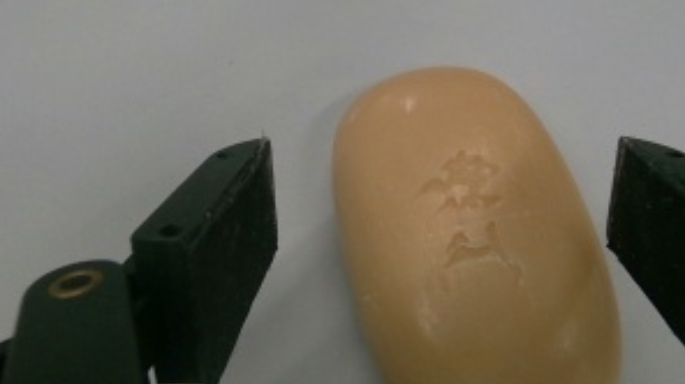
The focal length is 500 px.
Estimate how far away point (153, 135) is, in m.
0.144
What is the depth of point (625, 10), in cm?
16.9
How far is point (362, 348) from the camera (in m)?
0.121
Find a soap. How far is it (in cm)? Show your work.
Location: (484, 299)
Edge pixels: (349, 282), (592, 222)
Span in the image = sqrt((592 - 349)**2 + (282 - 222)**2) = 250 px
Real span ~ 5.5 cm
Depth = focal length * real span / span in the image = 500 * 5.5 / 250 = 11.0 cm
